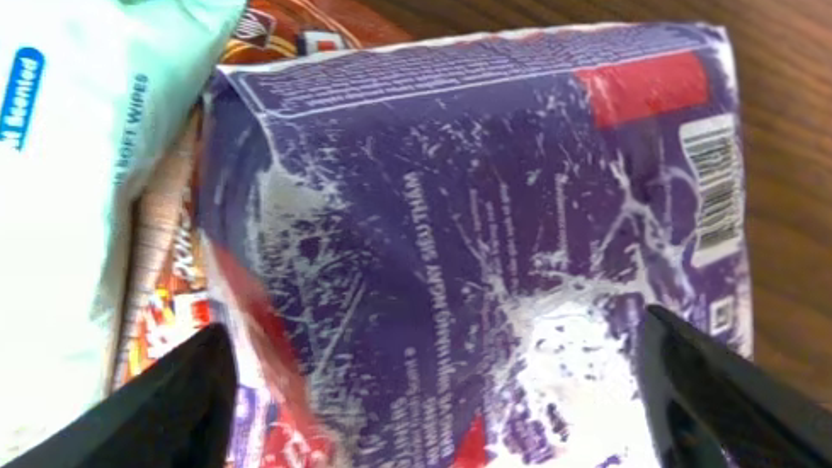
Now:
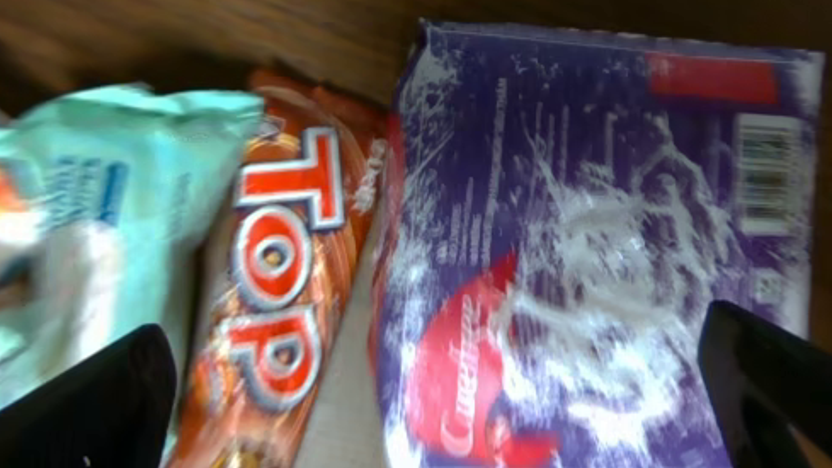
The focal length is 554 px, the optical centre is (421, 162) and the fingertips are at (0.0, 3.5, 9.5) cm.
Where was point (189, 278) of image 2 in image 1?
[124, 238]
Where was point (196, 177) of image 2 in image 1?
[157, 82]
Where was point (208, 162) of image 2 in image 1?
[175, 61]
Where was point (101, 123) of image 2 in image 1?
out of view
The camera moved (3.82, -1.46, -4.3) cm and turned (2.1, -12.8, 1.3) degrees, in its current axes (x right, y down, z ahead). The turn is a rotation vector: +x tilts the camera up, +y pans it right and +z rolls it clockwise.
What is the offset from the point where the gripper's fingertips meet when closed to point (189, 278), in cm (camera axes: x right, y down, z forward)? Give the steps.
Match in image 1: (124, 238)
Lens distortion: small
With the camera's turn undone = (124, 238) rotated by (-2.1, 12.8, -1.3) degrees = (269, 256)
Disparity in x = 269 - 189 = 80 px
Pixels from centre = 269 - 421 = -152 px
Depth = (focal length × move right - pixels from centre × move ahead) / disparity = (554 × 3.82 - (-152) × (-4.3)) / 80 = (2116.28 - 653.6) / 80 = 1462.68 / 80 = 18.3 cm
Right of the camera = (x - centre x) × depth / focal length = (189 - 421) × 18.3 / 554 = -7.7 cm
Down from the camera = (y - centre y) × depth / focal length = (278 - 162) × 18.3 / 554 = 3.8 cm
Offset = (right, down, depth) - fingertips = (-7.7, 3.8, 18.3) - (0.0, 3.5, 9.5) = (-7.7, 0.3, 8.8) cm
If I closed now, would that point be between the fingertips? no
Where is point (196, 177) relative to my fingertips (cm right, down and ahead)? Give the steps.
Match in image 1: (157, 82)
Lens distortion: small
With the camera's turn undone = (157, 82) rotated by (-2.1, 12.8, -1.3) degrees = (296, 112)
Disparity in x = 296 - 196 = 100 px
Pixels from centre = 296 - 421 = -125 px
Depth = (focal length × move right - pixels from centre × move ahead) / disparity = (554 × 3.82 - (-125) × (-4.3)) / 100 = (2116.28 - 537.5) / 100 = 1578.78 / 100 = 15.8 cm
Right of the camera = (x - centre x) × depth / focal length = (196 - 421) × 15.8 / 554 = -6.4 cm
Down from the camera = (y - centre y) × depth / focal length = (177 - 162) × 15.8 / 554 = 0.4 cm
Offset = (right, down, depth) - fingertips = (-6.4, 0.4, 15.8) - (0.0, 3.5, 9.5) = (-6.4, -3.1, 6.3) cm
If I closed now, would that point be between the fingertips? no
